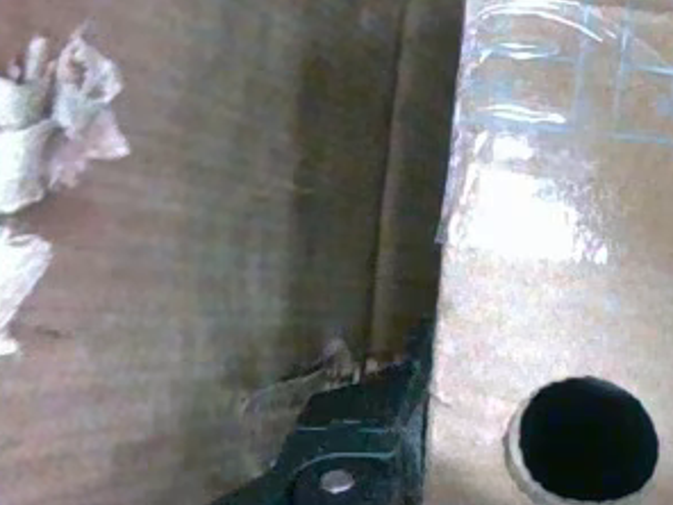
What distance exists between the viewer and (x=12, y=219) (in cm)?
11.6

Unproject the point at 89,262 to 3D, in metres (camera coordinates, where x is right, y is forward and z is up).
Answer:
(-0.029, 0.130, -0.002)

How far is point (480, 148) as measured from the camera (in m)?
0.132

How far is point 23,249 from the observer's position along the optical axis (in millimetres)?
113

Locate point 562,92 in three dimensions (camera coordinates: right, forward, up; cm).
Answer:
(3.0, 12.8, 2.1)

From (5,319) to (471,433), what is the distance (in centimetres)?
5.9

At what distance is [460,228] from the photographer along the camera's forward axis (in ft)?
0.437

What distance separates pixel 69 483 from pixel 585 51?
8.5 cm

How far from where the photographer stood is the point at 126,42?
5.23 inches

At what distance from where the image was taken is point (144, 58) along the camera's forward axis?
0.449ft

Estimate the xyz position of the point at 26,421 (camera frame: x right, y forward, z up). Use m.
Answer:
(-0.035, 0.124, -0.020)

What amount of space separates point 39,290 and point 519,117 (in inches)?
2.44

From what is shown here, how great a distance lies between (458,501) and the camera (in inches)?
5.28

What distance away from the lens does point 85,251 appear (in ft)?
0.425

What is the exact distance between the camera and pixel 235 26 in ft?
0.517
